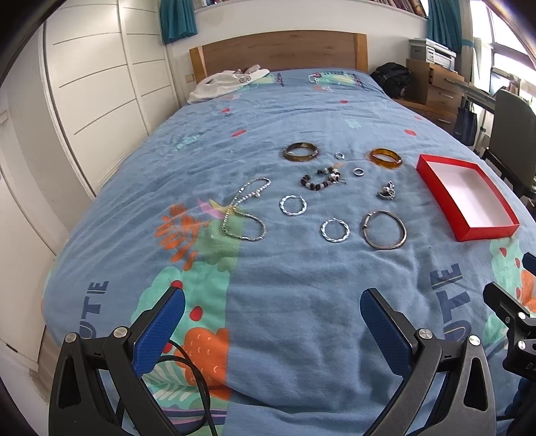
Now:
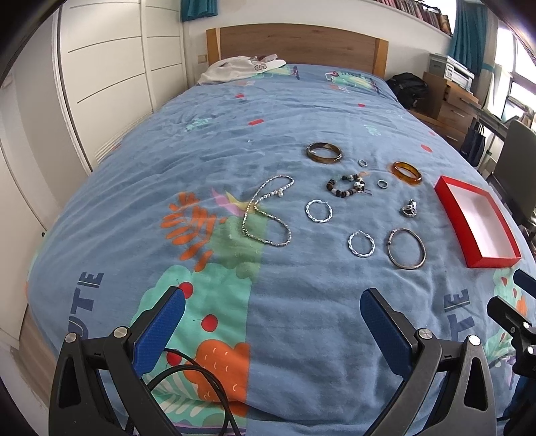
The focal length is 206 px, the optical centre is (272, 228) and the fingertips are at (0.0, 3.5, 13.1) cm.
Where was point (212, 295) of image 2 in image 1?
[198, 289]
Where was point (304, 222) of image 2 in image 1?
[278, 217]
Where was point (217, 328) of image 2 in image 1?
[202, 317]
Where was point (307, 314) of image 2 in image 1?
[279, 298]
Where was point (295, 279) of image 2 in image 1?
[268, 268]
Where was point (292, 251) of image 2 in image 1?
[267, 243]
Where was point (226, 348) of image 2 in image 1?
[209, 334]
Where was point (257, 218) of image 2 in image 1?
[236, 218]
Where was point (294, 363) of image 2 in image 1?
[270, 346]
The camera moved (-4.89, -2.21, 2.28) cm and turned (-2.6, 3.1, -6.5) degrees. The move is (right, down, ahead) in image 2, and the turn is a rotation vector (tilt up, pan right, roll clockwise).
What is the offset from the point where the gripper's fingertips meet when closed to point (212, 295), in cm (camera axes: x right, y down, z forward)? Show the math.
In image 1: (198, 289)
Lens distortion: too large to triangulate
Depth by eye ≈ 22.5 cm
Right of the camera ≈ -7.0 cm
Down from the camera ≈ 7.8 cm
Offset = (right, down, depth) - fingertips = (-7.0, 7.8, 22.5) - (0.0, 3.5, 13.1) = (-7.0, 4.3, 9.4) cm
Between the fingers? no
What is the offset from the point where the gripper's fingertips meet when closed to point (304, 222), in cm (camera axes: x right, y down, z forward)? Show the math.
In image 1: (278, 217)
Lens distortion: small
Corrected for the turn = (278, 217) rotated by (2.6, -3.1, 6.5) degrees = (269, 208)
Shift in x = 269 - 304 = -35 px
Pixels from centre = 269 - 272 = -3 px
Depth = (focal length · move right - pixels from centre · move ahead) / shift = (206 · (-4.89) - (-3) · 2.28) / (-35) = (-1007.34 - (-6.84)) / (-35) = -1000.5 / (-35) = 28.6 cm
Right of the camera = (x - centre x) · depth / focal length = (304 - 272) · 28.6 / 206 = 4.4 cm
Down from the camera = (y - centre y) · depth / focal length = (222 - 228) · 28.6 / 206 = -0.8 cm
Offset = (right, down, depth) - fingertips = (4.4, -0.8, 28.6) - (0.0, 3.5, 13.1) = (4.4, -4.3, 15.5) cm
Between the fingers? no
